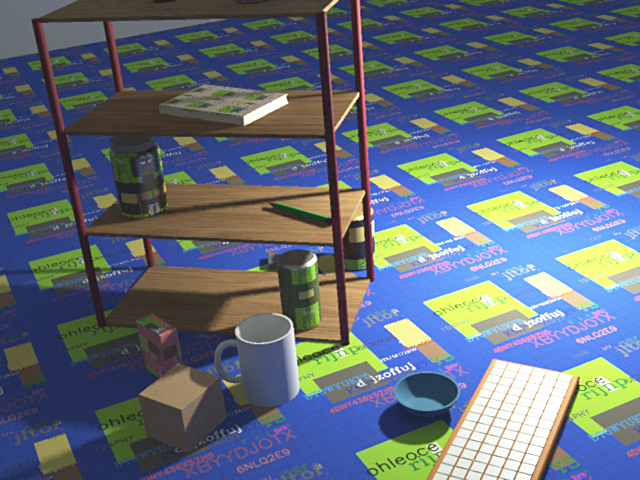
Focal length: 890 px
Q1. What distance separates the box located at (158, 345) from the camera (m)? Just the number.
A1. 1.35

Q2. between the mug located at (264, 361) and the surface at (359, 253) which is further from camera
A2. surface at (359, 253)

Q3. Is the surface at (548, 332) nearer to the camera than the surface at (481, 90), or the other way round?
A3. surface at (548, 332)

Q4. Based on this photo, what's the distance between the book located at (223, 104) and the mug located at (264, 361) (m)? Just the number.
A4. 0.42

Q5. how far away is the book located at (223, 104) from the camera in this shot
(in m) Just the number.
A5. 1.41

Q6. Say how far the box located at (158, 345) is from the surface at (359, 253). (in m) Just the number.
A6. 0.45

